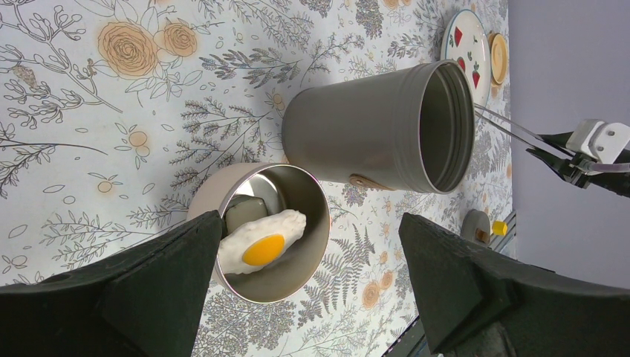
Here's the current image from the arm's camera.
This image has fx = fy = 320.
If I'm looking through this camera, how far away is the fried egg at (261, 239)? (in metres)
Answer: approx. 0.265 m
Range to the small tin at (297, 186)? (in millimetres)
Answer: approx. 304 mm
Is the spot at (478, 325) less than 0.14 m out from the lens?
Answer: yes
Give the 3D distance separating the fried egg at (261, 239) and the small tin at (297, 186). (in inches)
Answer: approx. 2.5 in
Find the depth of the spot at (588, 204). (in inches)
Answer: approx. 31.0 in
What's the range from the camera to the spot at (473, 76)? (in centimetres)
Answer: approx. 63.1 cm
